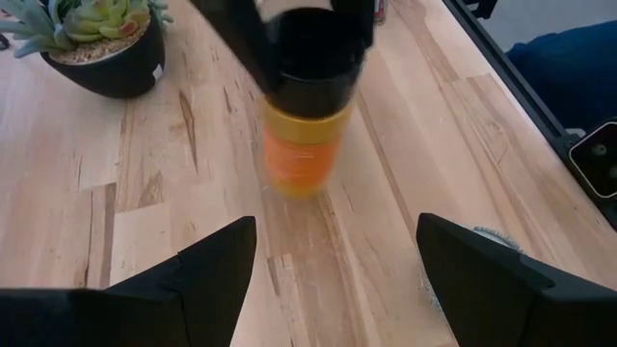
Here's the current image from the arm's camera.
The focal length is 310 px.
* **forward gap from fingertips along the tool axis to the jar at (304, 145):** 2.1 inches.
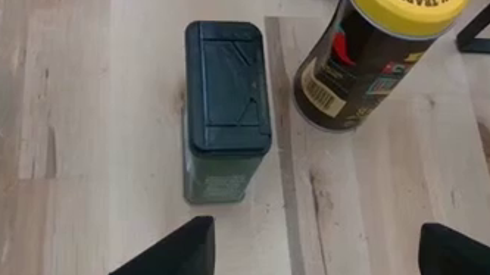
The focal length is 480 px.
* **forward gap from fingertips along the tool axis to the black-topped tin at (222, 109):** 3.2 inches.
